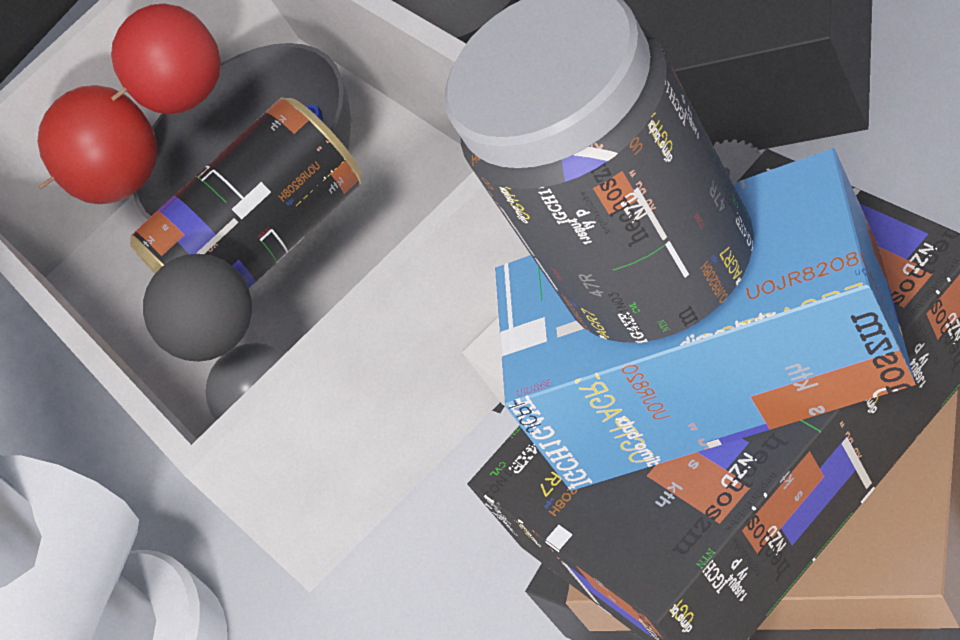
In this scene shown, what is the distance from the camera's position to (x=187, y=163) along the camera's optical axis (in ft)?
3.727

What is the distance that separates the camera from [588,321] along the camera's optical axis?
0.634 m

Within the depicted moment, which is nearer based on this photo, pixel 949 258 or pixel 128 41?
pixel 949 258

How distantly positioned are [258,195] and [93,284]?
236mm

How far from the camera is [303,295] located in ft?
3.462

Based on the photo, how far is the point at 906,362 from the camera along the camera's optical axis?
64.7cm

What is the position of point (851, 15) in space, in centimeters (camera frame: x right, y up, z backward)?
(19.8, 16.2, -94.0)

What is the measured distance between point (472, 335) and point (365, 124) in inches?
10.39

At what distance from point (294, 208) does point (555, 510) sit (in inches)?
13.18

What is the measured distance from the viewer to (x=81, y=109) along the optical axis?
104.4 cm

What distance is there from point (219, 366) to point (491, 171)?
16.69 inches

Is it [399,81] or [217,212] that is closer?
[217,212]

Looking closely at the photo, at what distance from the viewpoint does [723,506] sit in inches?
25.96

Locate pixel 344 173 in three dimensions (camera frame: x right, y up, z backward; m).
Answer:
(-0.075, 0.081, -0.978)

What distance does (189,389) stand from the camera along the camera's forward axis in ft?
3.447

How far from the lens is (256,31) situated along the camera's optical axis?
1.189m

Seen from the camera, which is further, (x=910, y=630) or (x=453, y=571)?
(x=453, y=571)

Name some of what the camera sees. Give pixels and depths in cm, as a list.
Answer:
- jar (600, 166): 56.3 cm
- can (255, 195): 96.0 cm
